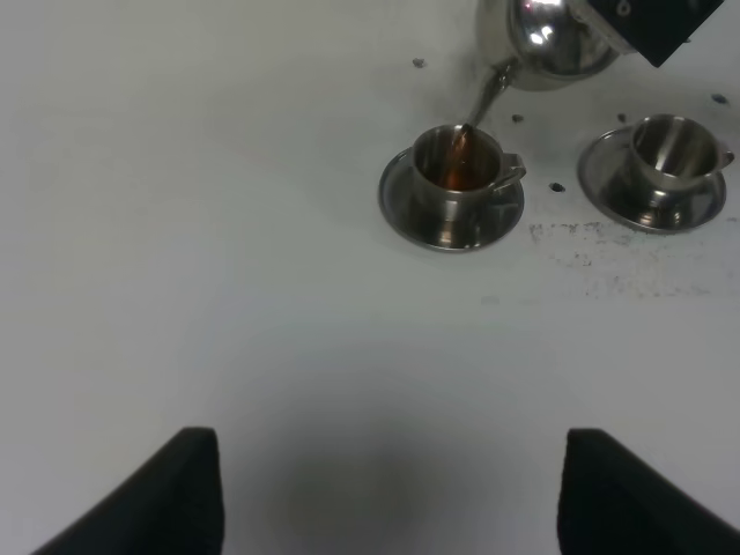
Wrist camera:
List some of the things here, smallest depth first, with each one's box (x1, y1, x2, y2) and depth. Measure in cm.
metal cup: [410, 125, 526, 221], 42.6 cm
metal saucer: [379, 149, 524, 252], 43.2 cm
metal cup: [627, 114, 734, 207], 44.6 cm
metal saucer: [578, 127, 726, 235], 45.8 cm

